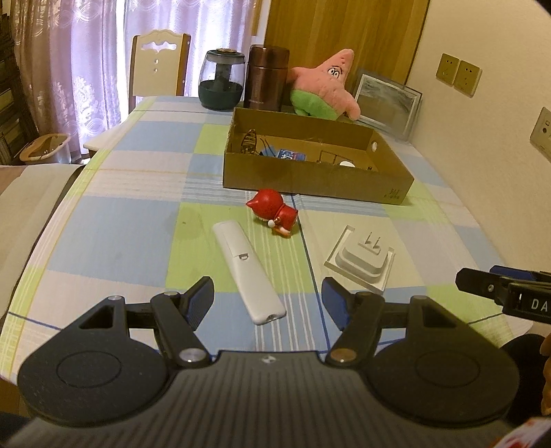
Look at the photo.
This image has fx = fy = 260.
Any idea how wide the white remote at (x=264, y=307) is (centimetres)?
Roughly 3.5 cm
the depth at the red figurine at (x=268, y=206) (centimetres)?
Roughly 34.3 cm
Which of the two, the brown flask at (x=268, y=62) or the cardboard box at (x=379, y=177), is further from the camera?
The brown flask
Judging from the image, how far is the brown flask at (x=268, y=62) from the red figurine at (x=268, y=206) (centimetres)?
Roughly 44.7 cm
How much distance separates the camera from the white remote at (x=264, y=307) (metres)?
Roughly 0.261 m
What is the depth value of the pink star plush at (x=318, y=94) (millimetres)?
Roughly 619 mm
